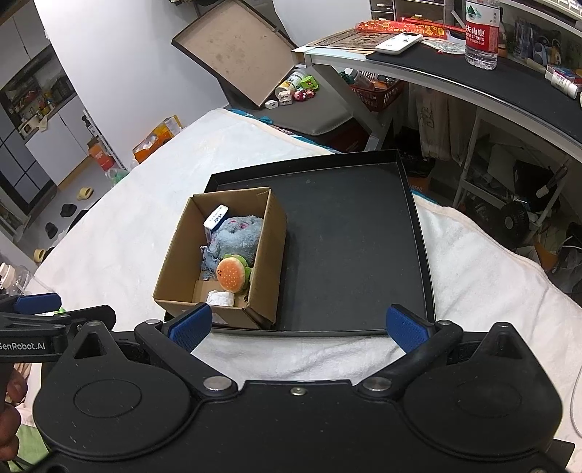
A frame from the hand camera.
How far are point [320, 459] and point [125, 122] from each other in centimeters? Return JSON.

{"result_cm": 185.0}

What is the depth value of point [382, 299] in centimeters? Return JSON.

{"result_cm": 36.9}

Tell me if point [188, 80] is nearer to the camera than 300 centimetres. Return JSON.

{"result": true}

